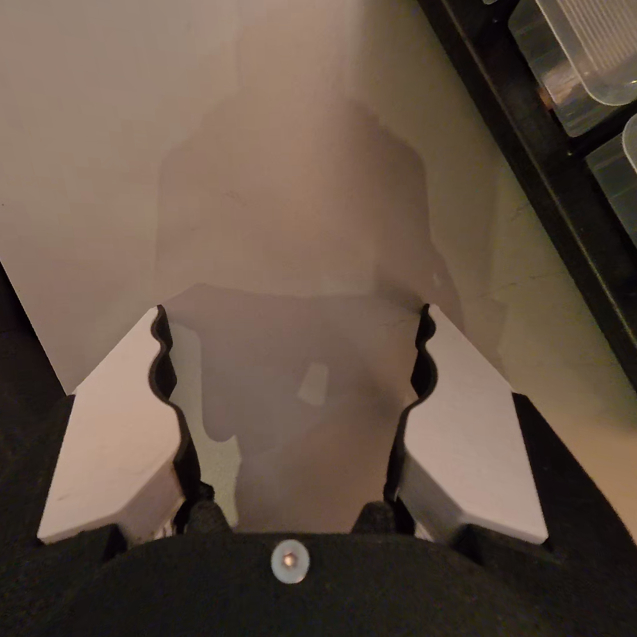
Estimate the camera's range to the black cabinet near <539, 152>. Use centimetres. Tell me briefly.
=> 14.1 centimeters, roughly.
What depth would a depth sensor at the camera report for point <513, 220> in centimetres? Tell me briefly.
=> Estimated at 15.8 centimeters.
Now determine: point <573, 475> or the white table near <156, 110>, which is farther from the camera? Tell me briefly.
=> The white table near <156, 110> is farther.
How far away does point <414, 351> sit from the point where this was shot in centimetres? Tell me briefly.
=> About 15.2 centimeters.
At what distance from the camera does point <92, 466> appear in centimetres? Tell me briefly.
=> 6.2 centimeters or so.
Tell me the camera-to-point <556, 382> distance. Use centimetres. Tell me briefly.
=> Roughly 15.5 centimeters from the viewpoint.
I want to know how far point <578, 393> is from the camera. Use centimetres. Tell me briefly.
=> I'd estimate 15.5 centimeters.
